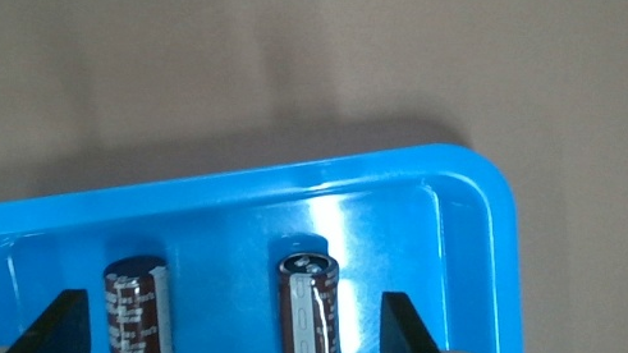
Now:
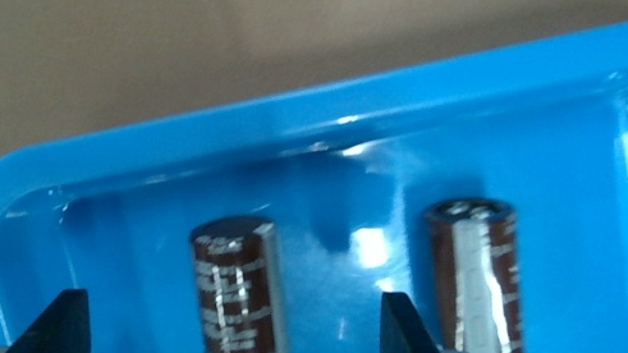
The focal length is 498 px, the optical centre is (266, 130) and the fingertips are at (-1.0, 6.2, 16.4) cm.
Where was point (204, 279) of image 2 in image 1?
[110, 305]
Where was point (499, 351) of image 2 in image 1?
out of view
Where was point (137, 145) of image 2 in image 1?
[65, 211]
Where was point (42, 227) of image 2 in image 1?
out of view
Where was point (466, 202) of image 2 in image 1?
[308, 257]
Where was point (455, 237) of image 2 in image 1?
[291, 285]
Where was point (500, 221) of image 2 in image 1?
[323, 276]
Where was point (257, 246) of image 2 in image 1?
[150, 283]
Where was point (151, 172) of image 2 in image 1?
[78, 225]
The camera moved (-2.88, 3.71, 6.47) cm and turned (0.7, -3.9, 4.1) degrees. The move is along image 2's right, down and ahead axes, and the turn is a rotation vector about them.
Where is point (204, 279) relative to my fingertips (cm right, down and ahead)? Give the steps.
In image 1: (110, 305)
Lens distortion: small
Without the rotation = (110, 305) rotated by (-0.7, 3.9, -4.1) degrees = (159, 318)
Parallax in x = 159 - 204 = -45 px
Pixels from centre = 159 - 266 = -107 px
Depth = (focal length * move right - pixels from centre * move ahead) / parallax = (498 * (-2.88) - (-107) * 6.47) / (-45) = (-1434.24 - (-692.29)) / (-45) = -741.95 / (-45) = 16.5 cm
Right of the camera = (x - centre x) * depth / focal length = (204 - 266) * 16.5 / 498 = -2.1 cm
Down from the camera = (y - centre y) * depth / focal length = (279 - 130) * 16.5 / 498 = 4.9 cm
Offset = (right, down, depth) - fingertips = (-2.1, 4.9, 16.5) - (-1.0, 6.2, 16.4) = (-1.1, -1.3, 0.1) cm
Between the fingers? maybe
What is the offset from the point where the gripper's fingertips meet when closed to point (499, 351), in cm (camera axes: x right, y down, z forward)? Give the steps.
In image 1: out of view, so can't triangulate
Estimated depth ≈ 15.8 cm
Right of the camera = (x - centre x) * depth / focal length = (499 - 266) * 15.8 / 498 = 7.4 cm
Down from the camera = (y - centre y) * depth / focal length = (351 - 130) * 15.8 / 498 = 7.0 cm
Offset = (right, down, depth) - fingertips = (7.4, 7.0, 15.8) - (-1.0, 6.2, 16.4) = (8.4, 0.8, -0.6) cm
Between the fingers? no
